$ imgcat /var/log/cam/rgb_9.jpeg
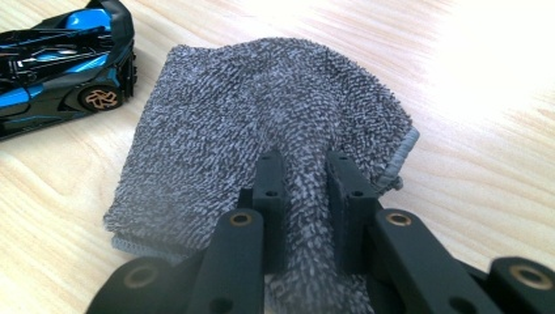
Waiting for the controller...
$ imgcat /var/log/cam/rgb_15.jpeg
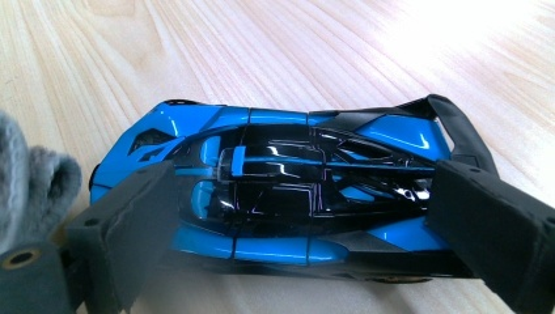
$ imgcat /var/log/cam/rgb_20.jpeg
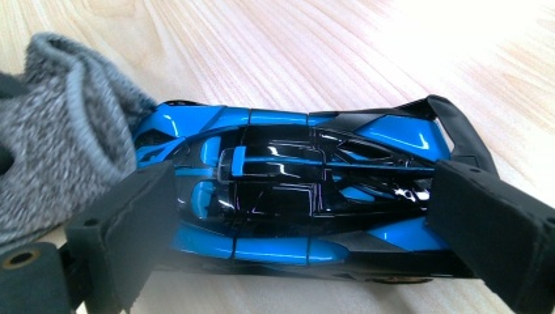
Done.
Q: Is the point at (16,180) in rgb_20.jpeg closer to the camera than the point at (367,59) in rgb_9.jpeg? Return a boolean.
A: true
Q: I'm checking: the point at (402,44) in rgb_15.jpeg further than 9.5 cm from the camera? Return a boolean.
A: true
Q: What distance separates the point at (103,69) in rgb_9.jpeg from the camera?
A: 16.0 cm
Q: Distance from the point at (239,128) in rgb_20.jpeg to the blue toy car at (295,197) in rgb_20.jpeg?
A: 3.8 cm
